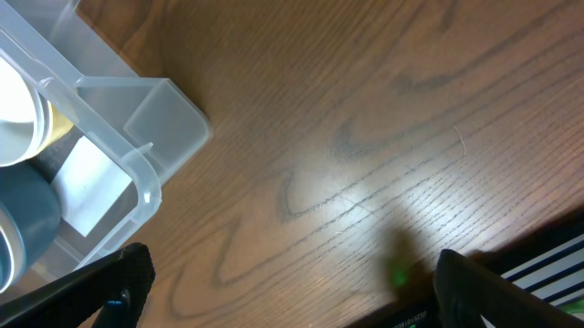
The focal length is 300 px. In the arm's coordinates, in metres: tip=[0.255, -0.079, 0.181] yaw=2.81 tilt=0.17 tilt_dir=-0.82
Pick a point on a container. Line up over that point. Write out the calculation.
Container: at (130, 110)
Where the gripper would land: (321, 129)
Offset right in the image ≈ -0.190 m
Offset up in the image ≈ 0.013 m
Image right, in the arm's axes = (cos(yaw), sin(yaw)) = (cos(2.81), sin(2.81)) = (-0.946, 0.326)
Image up, in the arm's axes = (-sin(yaw), cos(yaw)) = (-0.326, -0.946)
Move = offset right × image right + offset up × image up = -0.190 × (-0.946, 0.326) + 0.013 × (-0.326, -0.946) = (0.176, -0.074) m
Target = tip + move = (0.255, -0.079) + (0.176, -0.074) = (0.431, -0.153) m
Length of the move = √(0.176² + (-0.074)²) = 0.191 m
Lined up to begin with (within 0.02 m)? 0.191 ≥ 0.02, so no
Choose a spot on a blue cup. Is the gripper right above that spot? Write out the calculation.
Blue cup: at (29, 200)
Where the gripper would land: (321, 129)
Offset right in the image ≈ -0.289 m
Offset up in the image ≈ -0.074 m
Image right, in the arm's axes = (cos(yaw), sin(yaw)) = (cos(2.81), sin(2.81)) = (-0.946, 0.326)
Image up, in the arm's axes = (-sin(yaw), cos(yaw)) = (-0.326, -0.946)
Move = offset right × image right + offset up × image up = -0.289 × (-0.946, 0.326) + (-0.074) × (-0.326, -0.946) = (0.298, -0.024) m
Target = tip + move = (0.255, -0.079) + (0.298, -0.024) = (0.553, -0.103) m
Length of the move = √(0.298² + (-0.024)²) = 0.299 m
Lined up (within 0.02 m)? 0.299 ≥ 0.02, so no
